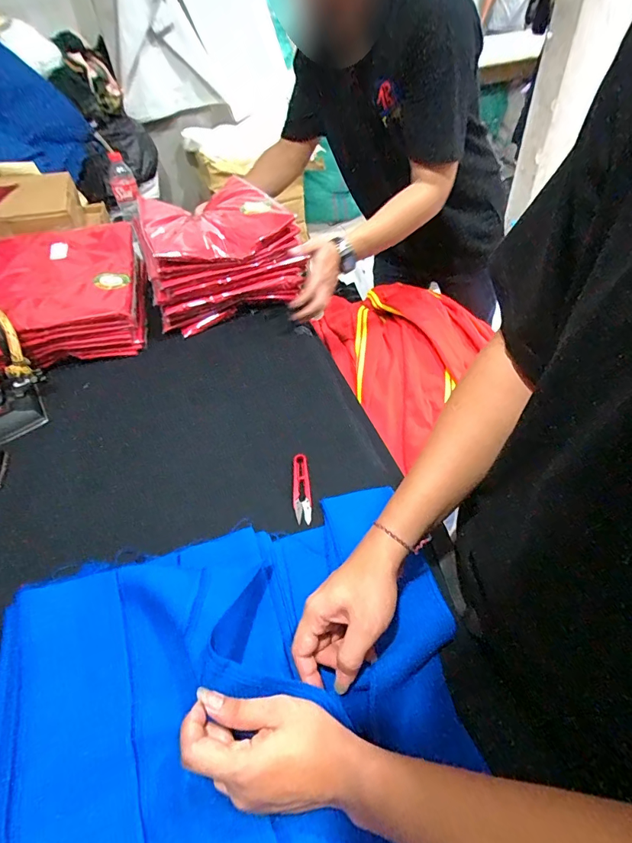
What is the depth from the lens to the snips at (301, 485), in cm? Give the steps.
Edges: (299, 453), (305, 525)
True size across the line of sight: about 9.8 cm
Size in pixels = sqrt((305 - 299)^2 + (525 - 453)^2) = 72 px
Focal length: about 430 px
Distance from the camera = focal length * true size / size in pixels = 430 * 9.8 / 72 = 58.5 cm
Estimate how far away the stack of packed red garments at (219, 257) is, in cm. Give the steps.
Edges: (147, 274), (299, 231)
True size across the line of sight: about 33.5 cm
Size in pixels = sqrt((299 - 147)^2 + (274 - 231)^2) = 158 px
Distance from the camera = focal length * true size / size in pixels = 430 * 33.5 / 158 = 91.2 cm
